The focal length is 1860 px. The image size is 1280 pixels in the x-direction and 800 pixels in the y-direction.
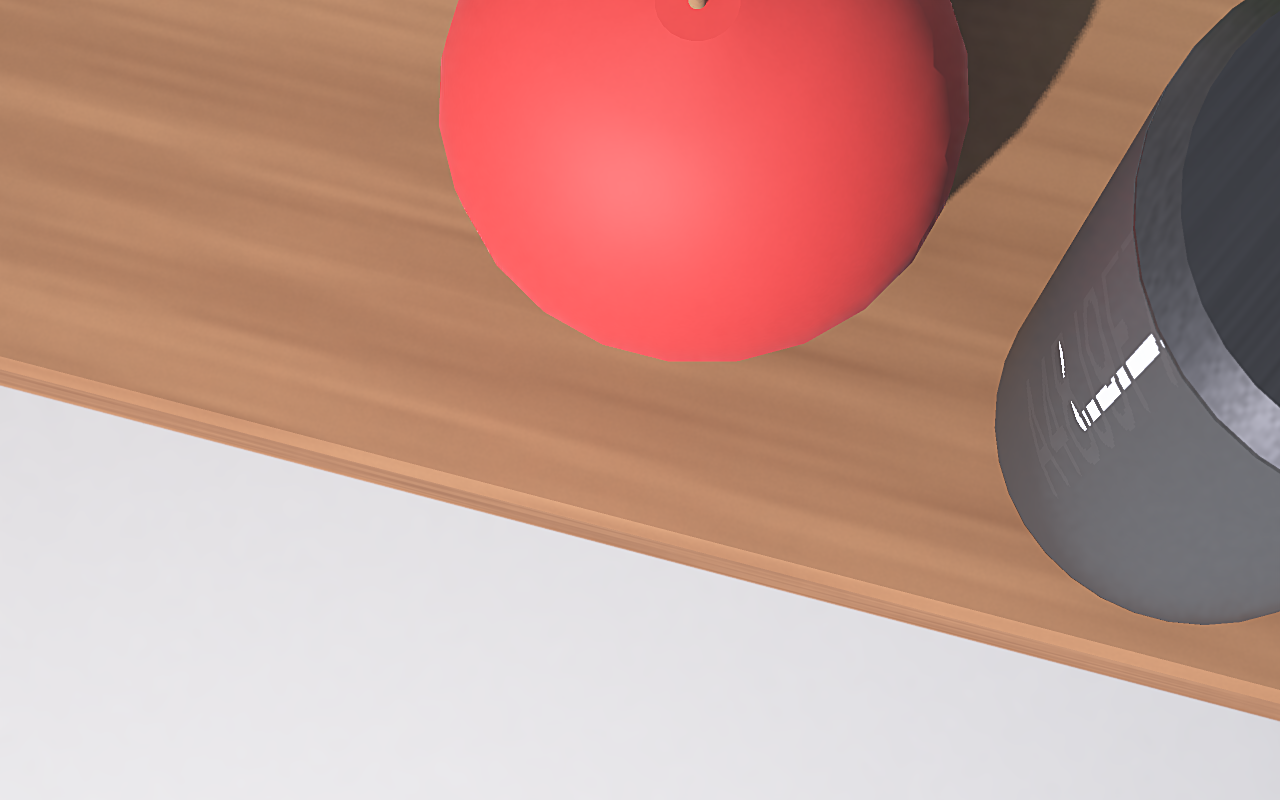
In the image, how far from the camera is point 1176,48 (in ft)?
1.087

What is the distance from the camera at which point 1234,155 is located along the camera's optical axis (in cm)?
20.0

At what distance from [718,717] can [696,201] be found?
2.857 feet

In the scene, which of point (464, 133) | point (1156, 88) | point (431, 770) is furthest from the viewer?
point (431, 770)

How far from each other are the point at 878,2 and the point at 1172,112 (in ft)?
0.221

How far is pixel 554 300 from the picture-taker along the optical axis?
0.281 metres

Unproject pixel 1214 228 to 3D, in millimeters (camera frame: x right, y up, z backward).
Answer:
(61, 18, -199)

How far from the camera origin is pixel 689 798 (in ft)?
3.583

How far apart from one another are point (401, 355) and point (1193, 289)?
0.164 meters

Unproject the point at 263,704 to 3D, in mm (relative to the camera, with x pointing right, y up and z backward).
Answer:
(-225, -182, -1116)

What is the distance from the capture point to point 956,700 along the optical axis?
1.096 m

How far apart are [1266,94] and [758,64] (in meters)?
0.076

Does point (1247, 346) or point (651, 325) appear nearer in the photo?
point (1247, 346)

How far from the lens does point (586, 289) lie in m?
0.273

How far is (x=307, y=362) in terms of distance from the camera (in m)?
0.327

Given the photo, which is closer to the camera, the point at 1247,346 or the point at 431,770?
the point at 1247,346

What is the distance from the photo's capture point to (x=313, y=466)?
0.350 m

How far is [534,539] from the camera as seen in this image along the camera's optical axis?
112.9 centimetres

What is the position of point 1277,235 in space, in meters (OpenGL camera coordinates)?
(0.068, 0.017, -0.198)

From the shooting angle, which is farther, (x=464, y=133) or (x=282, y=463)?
(x=282, y=463)

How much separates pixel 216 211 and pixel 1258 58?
195mm

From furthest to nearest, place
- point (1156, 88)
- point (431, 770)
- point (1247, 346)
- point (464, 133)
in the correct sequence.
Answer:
point (431, 770), point (1156, 88), point (464, 133), point (1247, 346)
